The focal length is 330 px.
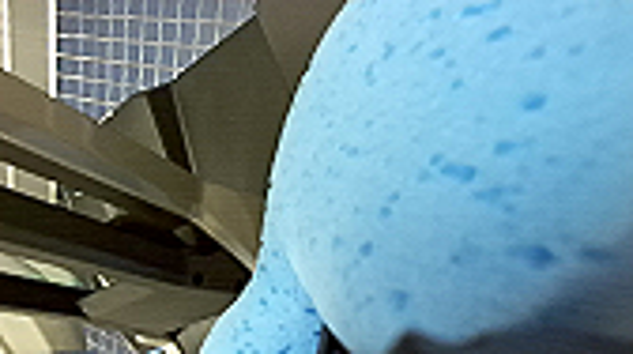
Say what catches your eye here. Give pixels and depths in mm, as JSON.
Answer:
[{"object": "sponge", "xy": [454, 160], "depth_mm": 53}]

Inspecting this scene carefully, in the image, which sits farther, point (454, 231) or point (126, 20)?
point (126, 20)

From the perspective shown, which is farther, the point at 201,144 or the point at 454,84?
the point at 201,144

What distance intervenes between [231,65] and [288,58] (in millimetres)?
114

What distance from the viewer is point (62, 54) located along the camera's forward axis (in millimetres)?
838

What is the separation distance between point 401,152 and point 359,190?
12mm

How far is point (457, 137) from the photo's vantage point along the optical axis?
2.06 inches

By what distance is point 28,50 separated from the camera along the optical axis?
0.82 metres

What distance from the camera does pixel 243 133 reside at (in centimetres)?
42.0

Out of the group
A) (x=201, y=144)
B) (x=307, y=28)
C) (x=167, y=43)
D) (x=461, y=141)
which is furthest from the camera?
(x=167, y=43)

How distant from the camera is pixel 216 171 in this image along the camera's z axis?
0.44 meters

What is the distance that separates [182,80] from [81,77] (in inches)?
21.53

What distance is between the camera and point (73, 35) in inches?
32.34

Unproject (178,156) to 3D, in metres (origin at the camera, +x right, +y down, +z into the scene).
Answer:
(-0.175, -0.033, 0.448)

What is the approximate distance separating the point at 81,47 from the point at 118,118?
0.52 metres

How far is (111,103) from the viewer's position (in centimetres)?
81.6

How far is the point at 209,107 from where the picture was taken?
450 mm

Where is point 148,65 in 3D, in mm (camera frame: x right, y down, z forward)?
(-367, -265, 759)
